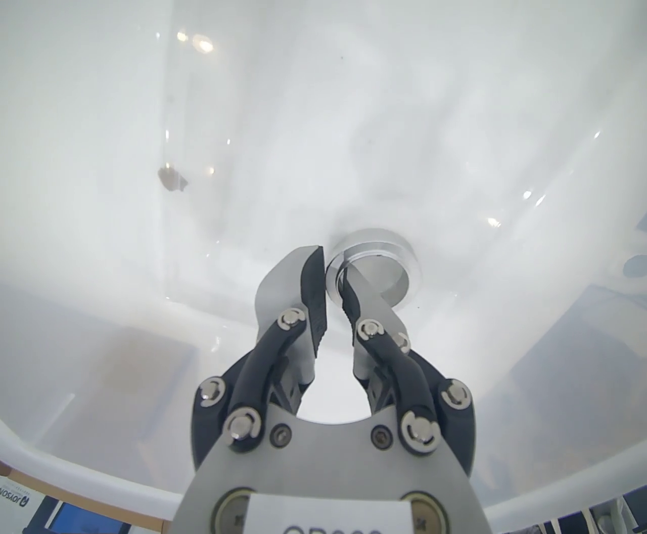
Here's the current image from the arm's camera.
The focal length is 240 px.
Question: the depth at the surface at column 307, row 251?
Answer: 0.122 m

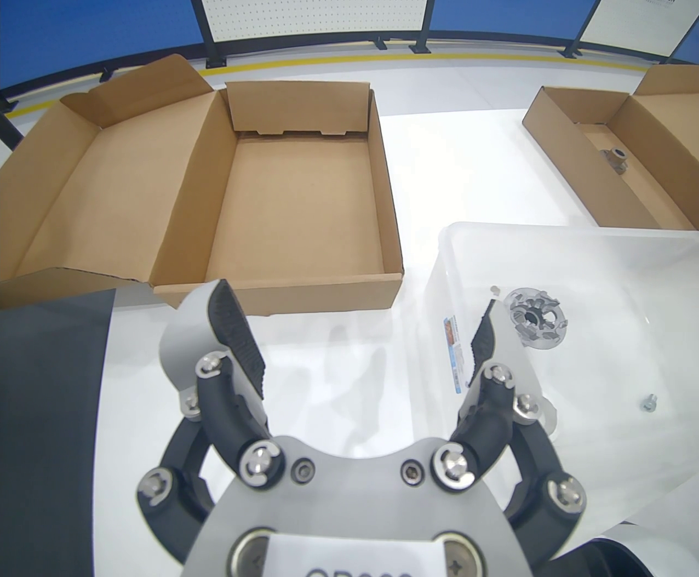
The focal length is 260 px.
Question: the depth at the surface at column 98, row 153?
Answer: 0.329 m

